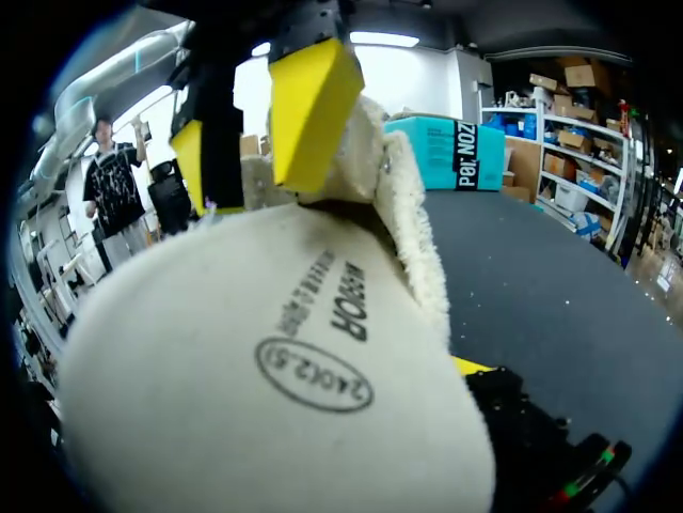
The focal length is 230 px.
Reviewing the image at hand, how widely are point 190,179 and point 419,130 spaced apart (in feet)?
1.271

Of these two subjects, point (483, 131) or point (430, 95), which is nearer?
point (483, 131)

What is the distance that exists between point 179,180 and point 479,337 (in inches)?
106.81

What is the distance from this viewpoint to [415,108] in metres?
2.833

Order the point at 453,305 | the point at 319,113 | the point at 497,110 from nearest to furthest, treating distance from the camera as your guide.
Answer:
the point at 319,113
the point at 453,305
the point at 497,110

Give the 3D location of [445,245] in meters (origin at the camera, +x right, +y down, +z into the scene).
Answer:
(0.090, -0.028, 0.212)

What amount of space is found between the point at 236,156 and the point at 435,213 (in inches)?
10.92

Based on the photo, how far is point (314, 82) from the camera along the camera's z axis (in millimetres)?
35

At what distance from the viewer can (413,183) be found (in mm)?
94

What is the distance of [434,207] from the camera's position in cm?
31.2

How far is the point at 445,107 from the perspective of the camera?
2860 millimetres

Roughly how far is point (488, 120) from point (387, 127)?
11.556 feet

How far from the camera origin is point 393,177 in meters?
0.095

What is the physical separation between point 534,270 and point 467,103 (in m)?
4.331

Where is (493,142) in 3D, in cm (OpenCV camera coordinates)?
(28.9, -27.3, 34.6)

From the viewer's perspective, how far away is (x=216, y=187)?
67 millimetres

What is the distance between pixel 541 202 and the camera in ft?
5.105

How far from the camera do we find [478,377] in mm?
65

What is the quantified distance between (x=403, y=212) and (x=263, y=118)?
3.414 meters

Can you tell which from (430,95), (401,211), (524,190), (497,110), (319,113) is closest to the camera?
(319,113)

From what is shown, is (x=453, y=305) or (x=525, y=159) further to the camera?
(x=525, y=159)

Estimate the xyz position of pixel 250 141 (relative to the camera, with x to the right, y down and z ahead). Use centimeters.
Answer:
(-83.4, -103.4, 139.9)
